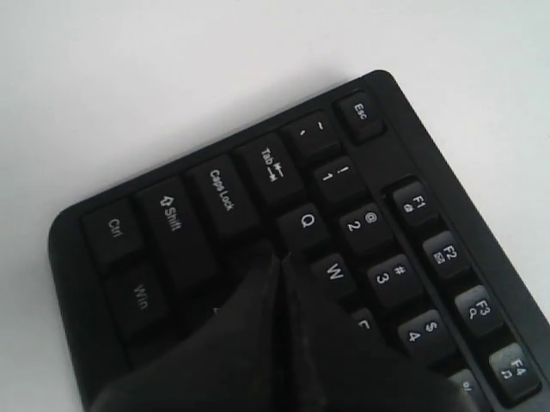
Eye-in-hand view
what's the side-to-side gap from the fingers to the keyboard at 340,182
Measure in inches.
right by 0.8
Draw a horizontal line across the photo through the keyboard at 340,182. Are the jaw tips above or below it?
below
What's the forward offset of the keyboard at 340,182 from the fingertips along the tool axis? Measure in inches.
1.4
